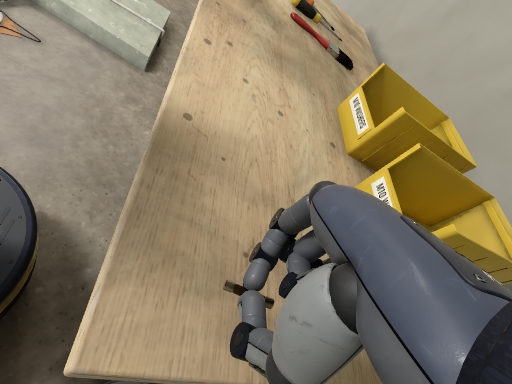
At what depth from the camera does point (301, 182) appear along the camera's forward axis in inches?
16.77

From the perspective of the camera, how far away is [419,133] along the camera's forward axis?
500 mm

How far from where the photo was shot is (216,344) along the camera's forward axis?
0.24 m

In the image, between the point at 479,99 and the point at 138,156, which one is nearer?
the point at 479,99

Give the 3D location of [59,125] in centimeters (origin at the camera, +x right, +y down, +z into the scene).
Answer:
(-82.6, -28.0, 121.5)

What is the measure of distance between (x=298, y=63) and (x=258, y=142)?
1.067ft

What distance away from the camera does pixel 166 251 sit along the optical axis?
25.8 centimetres

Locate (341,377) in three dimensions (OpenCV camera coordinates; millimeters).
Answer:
(88, 191, 297)

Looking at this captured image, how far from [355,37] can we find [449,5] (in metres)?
0.29

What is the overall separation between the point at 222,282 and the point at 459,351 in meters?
0.23

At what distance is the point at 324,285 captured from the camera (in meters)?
0.09

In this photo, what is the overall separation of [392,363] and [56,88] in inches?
63.50

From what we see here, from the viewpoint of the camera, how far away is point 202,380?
0.22 meters

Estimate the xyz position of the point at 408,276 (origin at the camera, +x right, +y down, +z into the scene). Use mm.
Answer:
(41, 23, 77)

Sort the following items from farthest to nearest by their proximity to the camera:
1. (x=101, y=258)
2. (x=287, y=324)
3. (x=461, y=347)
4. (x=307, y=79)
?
(x=101, y=258)
(x=307, y=79)
(x=287, y=324)
(x=461, y=347)

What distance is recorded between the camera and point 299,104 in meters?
0.55

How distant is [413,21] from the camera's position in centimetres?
101.2

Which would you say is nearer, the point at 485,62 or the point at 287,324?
the point at 287,324

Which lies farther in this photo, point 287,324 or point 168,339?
point 168,339

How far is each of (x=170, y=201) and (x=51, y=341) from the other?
0.90 metres

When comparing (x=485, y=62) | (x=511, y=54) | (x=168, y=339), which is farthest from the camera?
(x=485, y=62)

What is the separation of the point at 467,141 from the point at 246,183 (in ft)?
2.08

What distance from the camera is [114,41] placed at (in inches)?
61.03
